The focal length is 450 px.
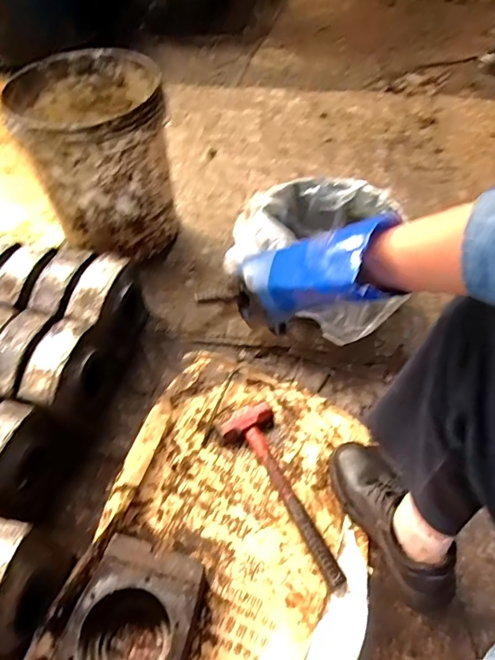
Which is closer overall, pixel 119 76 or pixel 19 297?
pixel 19 297

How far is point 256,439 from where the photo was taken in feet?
2.582

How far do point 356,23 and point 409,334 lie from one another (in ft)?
3.587

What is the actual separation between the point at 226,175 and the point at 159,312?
0.478 metres

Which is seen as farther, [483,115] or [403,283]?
[483,115]

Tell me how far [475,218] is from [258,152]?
99.6 centimetres

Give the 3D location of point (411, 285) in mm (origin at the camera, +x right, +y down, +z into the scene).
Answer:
(140, -38, 390)

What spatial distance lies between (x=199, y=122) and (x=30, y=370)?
3.037 feet

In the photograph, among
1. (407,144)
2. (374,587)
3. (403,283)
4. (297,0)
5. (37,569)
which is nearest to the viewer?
(403,283)

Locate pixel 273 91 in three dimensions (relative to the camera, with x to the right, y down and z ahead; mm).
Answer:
(77, -707, 1379)

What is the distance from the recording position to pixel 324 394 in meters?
0.864

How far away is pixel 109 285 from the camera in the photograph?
805 millimetres

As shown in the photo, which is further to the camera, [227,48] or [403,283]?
[227,48]

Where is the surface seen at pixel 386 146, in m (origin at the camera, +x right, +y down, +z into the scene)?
(0.367, -0.483, 1.218)

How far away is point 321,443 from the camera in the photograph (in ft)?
2.625

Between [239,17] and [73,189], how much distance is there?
3.740ft

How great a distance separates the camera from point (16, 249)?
34.44 inches

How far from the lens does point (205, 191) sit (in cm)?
117.5

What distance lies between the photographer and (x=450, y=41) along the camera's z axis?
1.356 meters

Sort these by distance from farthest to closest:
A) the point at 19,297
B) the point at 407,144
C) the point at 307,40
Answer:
the point at 307,40, the point at 407,144, the point at 19,297

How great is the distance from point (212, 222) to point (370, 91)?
2.108 feet

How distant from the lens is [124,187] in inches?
34.81

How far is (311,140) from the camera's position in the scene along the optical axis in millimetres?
1248
